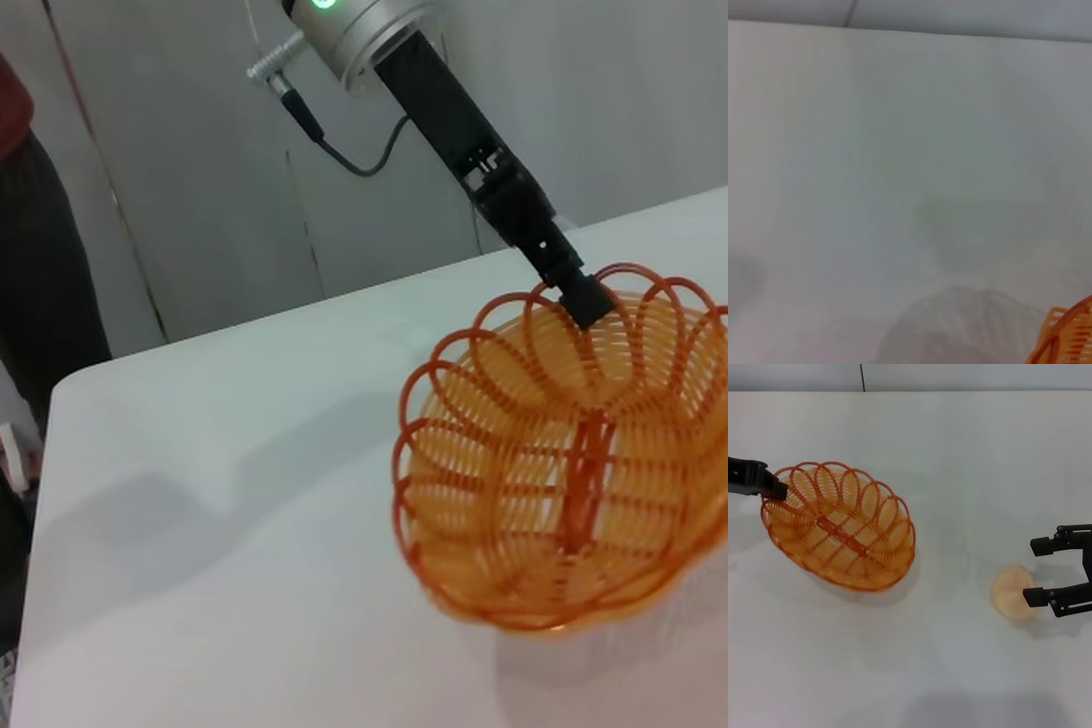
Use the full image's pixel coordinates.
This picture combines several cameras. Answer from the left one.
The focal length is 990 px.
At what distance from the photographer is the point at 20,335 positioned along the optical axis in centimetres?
141.5

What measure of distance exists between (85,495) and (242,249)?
1586 millimetres

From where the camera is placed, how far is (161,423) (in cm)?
67.1

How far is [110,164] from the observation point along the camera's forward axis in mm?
2018

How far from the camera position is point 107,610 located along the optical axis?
0.508 meters

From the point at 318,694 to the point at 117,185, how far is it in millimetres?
1755

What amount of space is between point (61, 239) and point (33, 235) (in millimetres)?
46

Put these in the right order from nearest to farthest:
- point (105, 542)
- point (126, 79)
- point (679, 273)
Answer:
point (105, 542) < point (679, 273) < point (126, 79)

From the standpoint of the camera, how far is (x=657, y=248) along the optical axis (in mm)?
783

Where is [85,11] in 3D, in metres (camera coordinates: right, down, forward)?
(-0.510, -0.648, 1.862)

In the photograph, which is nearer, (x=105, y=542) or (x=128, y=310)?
(x=105, y=542)

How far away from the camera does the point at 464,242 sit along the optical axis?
7.269 feet

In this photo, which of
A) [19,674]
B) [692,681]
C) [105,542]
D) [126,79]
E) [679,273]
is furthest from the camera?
[126,79]

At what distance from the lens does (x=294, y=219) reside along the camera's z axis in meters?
2.131

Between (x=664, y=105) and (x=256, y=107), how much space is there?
107.1 cm

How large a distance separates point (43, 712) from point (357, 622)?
0.471 feet

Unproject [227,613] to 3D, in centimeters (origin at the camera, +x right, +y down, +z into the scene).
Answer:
(-6.6, 12.1, 48.8)

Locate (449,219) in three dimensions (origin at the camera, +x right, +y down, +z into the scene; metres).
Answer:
(0.190, -0.321, 2.181)

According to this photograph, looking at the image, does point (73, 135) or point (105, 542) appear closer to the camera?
point (105, 542)

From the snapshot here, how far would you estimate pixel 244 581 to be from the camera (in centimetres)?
50.7

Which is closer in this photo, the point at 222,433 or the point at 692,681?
the point at 692,681

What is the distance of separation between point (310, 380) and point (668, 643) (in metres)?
0.333

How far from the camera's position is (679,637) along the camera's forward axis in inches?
16.57
